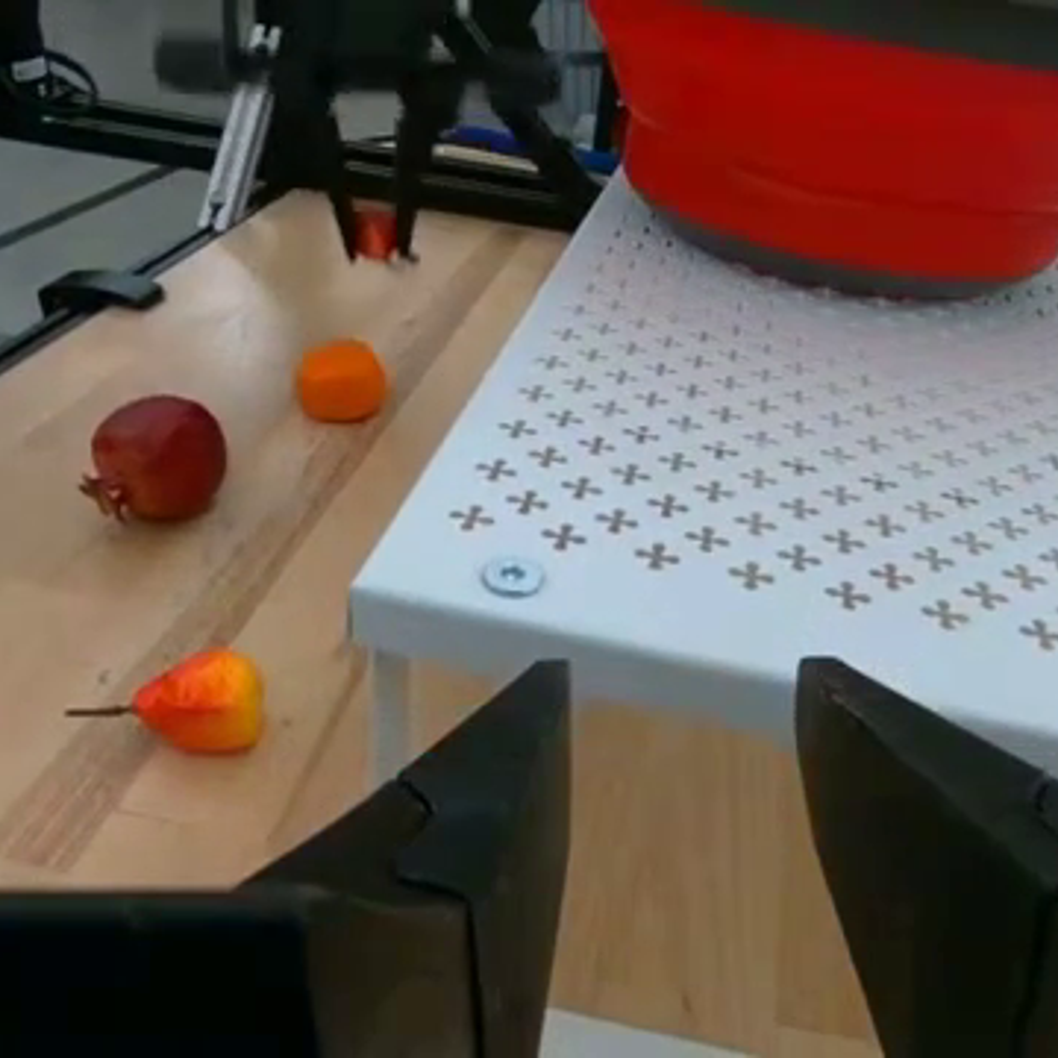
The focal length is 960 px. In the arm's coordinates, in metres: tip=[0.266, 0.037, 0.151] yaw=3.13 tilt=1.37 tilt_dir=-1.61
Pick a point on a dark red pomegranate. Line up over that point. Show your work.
Dark red pomegranate: at (157, 451)
Spot straight below the gripper: (663, 796)
Offset right in the picture: about -0.159 m
Offset up in the picture: about 0.229 m
Picture right, in the arm's axes = (cos(yaw), sin(yaw)) = (cos(3.13), sin(3.13)) = (-1.000, 0.012)
Picture up, in the arm's axes = (-sin(yaw), cos(yaw)) = (-0.012, -1.000)
Move = offset right * picture right + offset up * picture up = -0.159 * (-1.000, 0.012) + 0.229 * (-0.012, -1.000) = (0.156, -0.231) m
Goal = tip + move = (0.266, 0.037) + (0.156, -0.231) = (0.422, -0.194) m
Distance to move = sqrt(0.156^2 + (-0.231)^2) = 0.279 m
Lined up before moving (within 0.02 m)? 0.279 >= 0.02, so no
